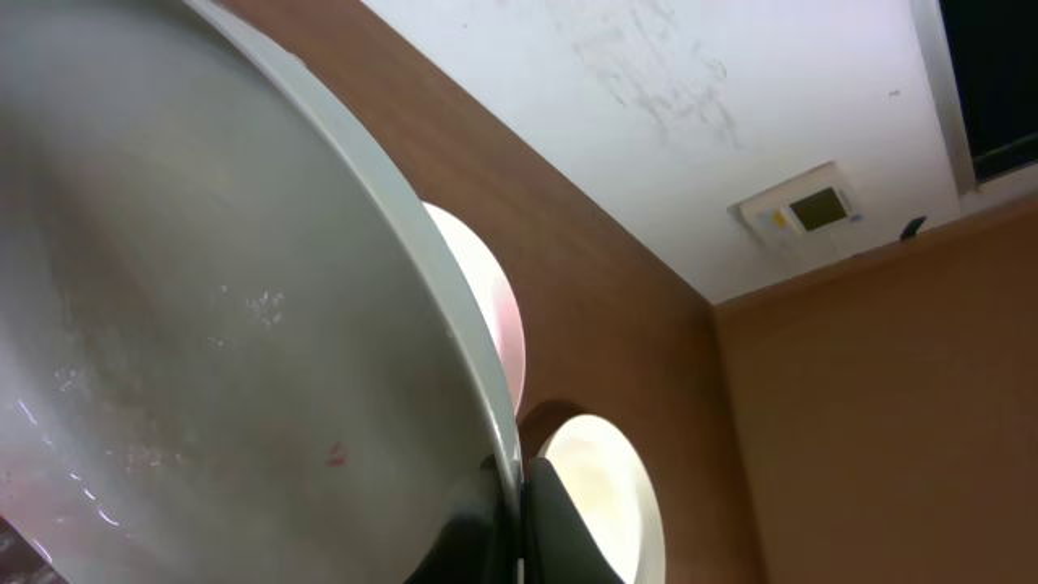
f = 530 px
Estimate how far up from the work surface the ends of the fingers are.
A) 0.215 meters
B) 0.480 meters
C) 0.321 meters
A

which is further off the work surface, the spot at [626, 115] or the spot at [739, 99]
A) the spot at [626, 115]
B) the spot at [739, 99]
B

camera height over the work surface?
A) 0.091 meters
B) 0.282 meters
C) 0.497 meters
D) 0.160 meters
B

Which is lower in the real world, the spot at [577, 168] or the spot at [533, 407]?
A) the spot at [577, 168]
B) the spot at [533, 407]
B

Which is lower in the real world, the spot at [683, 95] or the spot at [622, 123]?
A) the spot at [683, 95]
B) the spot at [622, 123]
B

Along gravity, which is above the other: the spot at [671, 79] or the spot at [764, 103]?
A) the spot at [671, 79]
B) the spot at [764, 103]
B

